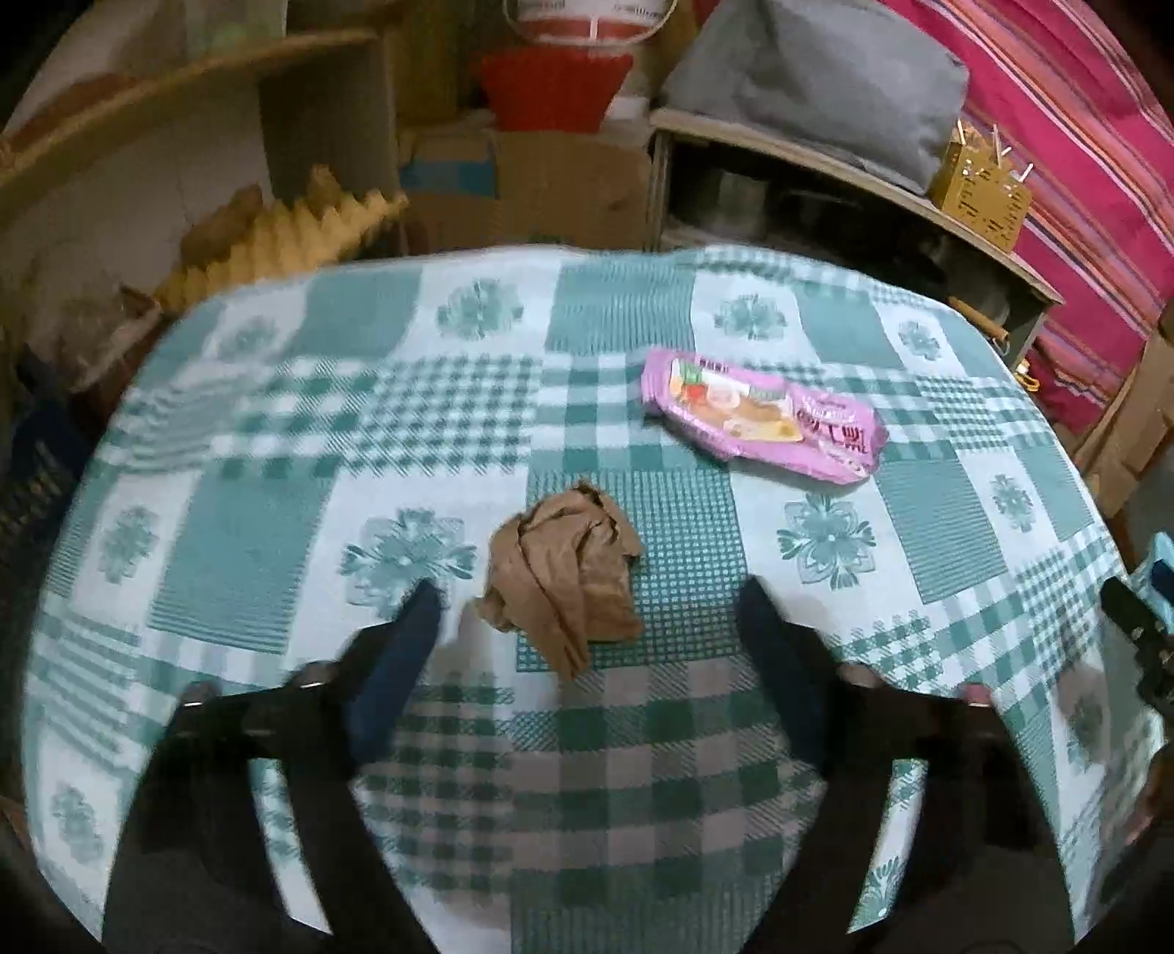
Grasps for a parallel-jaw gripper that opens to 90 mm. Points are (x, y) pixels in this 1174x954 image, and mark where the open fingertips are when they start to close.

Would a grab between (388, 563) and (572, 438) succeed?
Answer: No

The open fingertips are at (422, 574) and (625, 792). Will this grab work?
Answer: No

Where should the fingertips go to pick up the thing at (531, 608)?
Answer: [[459, 578], [672, 600]]

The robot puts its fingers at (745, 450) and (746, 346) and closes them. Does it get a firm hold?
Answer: No

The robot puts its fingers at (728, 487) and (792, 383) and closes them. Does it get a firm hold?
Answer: Yes

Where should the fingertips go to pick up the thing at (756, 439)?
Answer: [[699, 489], [707, 355]]

